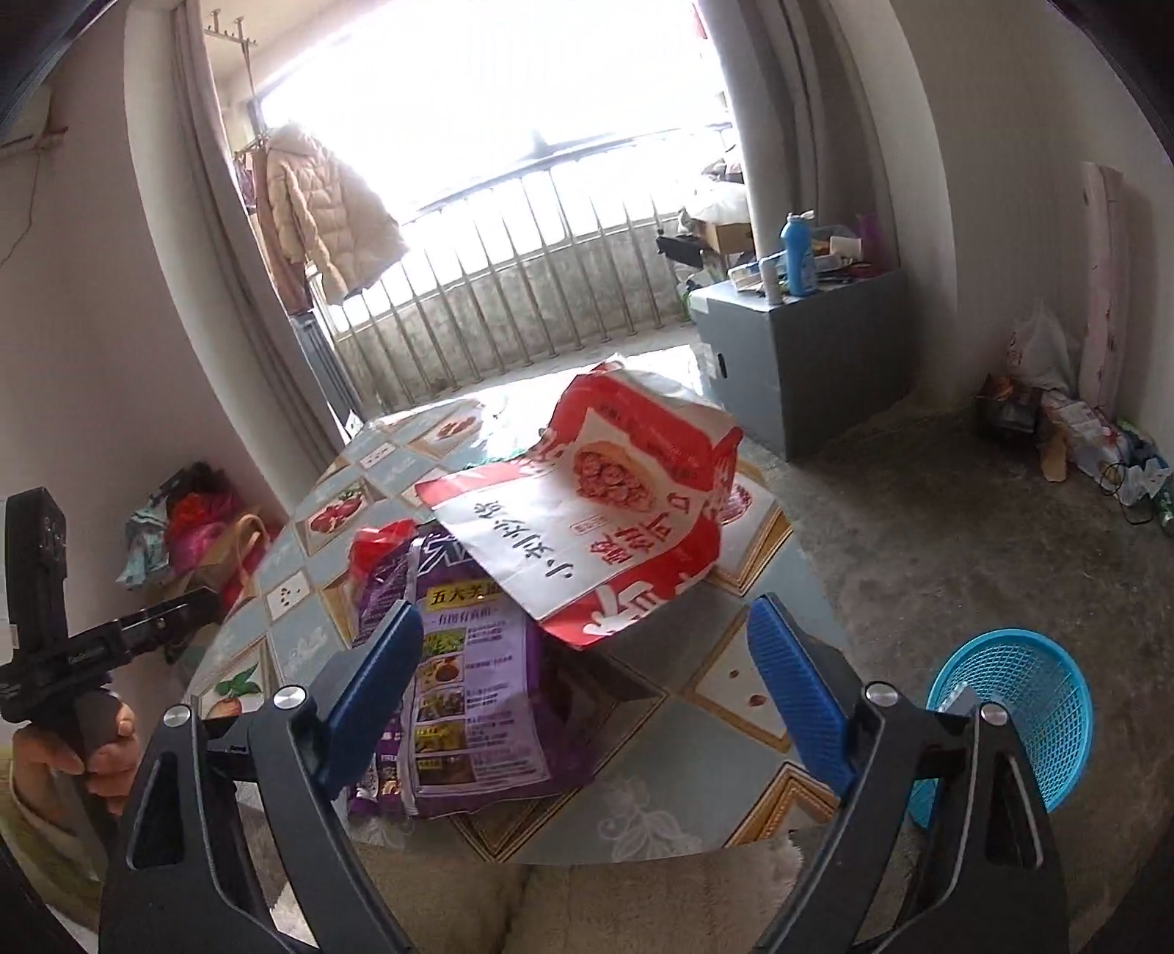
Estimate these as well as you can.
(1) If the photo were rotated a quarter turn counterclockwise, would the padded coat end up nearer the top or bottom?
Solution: bottom
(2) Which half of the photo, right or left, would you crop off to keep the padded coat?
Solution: right
